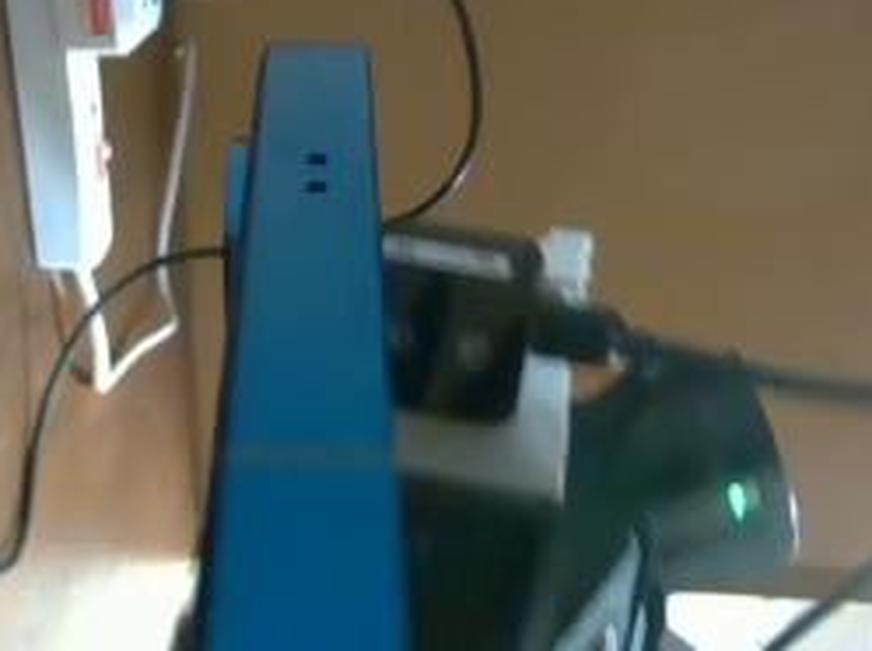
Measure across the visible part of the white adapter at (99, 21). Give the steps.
Actual size ~ 6.4 cm
Opposite edges: (10, 31), (160, 15)
Size in the image = sqrt((160 - 10)**2 + (31 - 15)**2) = 151 px
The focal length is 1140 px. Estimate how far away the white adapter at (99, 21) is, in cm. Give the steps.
Distance from the camera = focal length * actual size / size in the image = 1140 * 6.4 / 151 = 48.3 cm
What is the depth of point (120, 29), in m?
0.472
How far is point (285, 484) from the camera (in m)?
0.093
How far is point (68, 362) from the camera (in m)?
0.582
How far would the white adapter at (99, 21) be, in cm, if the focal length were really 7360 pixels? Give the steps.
Distance from the camera = focal length * actual size / size in the image = 7360 * 6.4 / 151 = 311.9 cm
